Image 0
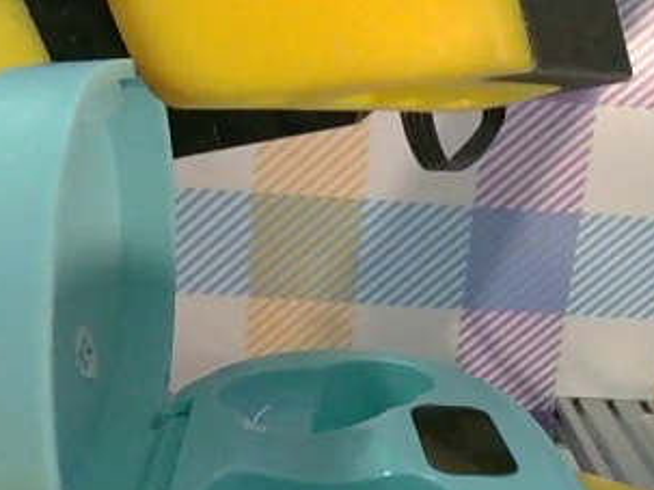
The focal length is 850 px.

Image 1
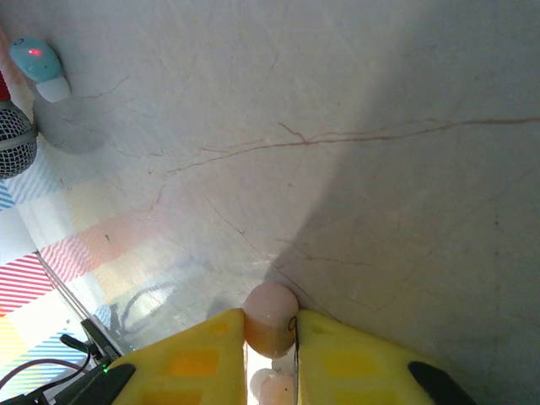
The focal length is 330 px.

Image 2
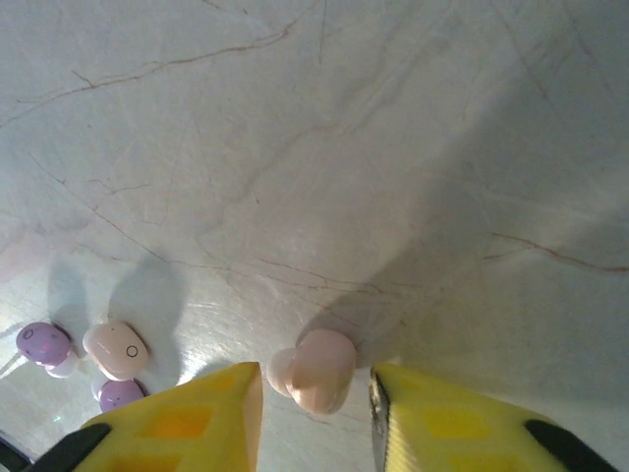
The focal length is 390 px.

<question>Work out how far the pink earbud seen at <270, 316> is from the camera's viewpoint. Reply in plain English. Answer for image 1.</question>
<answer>The pink earbud seen at <270, 316> lies at roughly 3.4in from the camera.</answer>
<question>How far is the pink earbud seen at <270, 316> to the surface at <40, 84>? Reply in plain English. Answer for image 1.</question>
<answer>The direct distance between the pink earbud seen at <270, 316> and the surface at <40, 84> works out to 5.3in.</answer>
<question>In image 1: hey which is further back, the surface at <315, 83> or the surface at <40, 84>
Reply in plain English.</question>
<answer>Given the surface at <315, 83> and the surface at <40, 84>, the farther one from the lens is the surface at <40, 84>.</answer>
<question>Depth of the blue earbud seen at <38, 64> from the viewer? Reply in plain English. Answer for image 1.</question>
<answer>The blue earbud seen at <38, 64> is at a depth of 5.3in.</answer>
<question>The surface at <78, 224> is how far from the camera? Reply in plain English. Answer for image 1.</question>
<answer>The camera depth at the surface at <78, 224> is 9.6in.</answer>
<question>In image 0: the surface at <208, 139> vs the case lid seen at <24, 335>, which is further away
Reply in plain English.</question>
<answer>Comparing the case lid seen at <24, 335> and the surface at <208, 139>, the more distant object is the surface at <208, 139>.</answer>
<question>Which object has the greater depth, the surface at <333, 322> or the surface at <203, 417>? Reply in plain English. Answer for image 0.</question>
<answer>Between the surface at <203, 417> and the surface at <333, 322>, the one that lies farther from the camera is the surface at <333, 322>.</answer>
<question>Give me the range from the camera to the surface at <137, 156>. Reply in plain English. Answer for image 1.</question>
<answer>Seen from the camera, the surface at <137, 156> lies at a depth of 5.0in.</answer>
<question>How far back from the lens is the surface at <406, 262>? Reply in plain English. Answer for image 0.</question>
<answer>The range from the camera to the surface at <406, 262> is 27.1in.</answer>
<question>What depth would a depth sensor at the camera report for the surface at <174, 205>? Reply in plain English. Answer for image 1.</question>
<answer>Relative to the camera, the surface at <174, 205> sits at a depth of 4.8in.</answer>
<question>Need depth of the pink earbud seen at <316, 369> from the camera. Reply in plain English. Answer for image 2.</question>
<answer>Measured from the camera, the pink earbud seen at <316, 369> is 3.4in away.</answer>
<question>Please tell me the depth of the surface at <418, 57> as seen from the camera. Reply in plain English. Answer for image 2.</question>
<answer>The range from the camera to the surface at <418, 57> is 2.5in.</answer>
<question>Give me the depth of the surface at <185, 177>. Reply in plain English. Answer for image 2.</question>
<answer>Relative to the camera, the surface at <185, 177> sits at a depth of 3.9in.</answer>
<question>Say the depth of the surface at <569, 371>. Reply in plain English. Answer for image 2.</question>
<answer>The estimated depth of the surface at <569, 371> from the camera is 2.8in.</answer>
